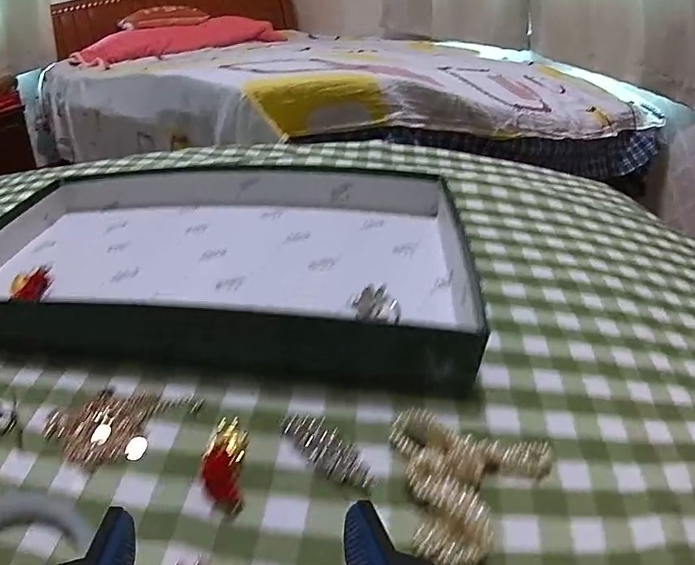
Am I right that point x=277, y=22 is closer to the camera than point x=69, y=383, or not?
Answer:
No.
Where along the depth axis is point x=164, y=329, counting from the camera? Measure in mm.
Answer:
209 mm.
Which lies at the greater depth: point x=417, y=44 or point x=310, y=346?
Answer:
Point x=417, y=44.
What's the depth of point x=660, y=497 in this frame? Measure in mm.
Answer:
168 mm.
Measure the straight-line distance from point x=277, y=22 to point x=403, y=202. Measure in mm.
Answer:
2815 mm.
